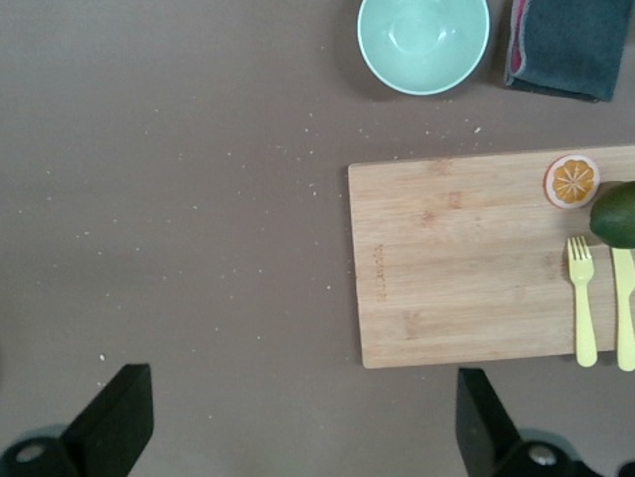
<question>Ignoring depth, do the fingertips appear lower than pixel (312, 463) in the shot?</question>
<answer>No.</answer>
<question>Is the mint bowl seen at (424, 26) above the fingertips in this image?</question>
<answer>Yes.</answer>
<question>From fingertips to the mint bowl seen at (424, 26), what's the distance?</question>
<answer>41.8 centimetres.</answer>
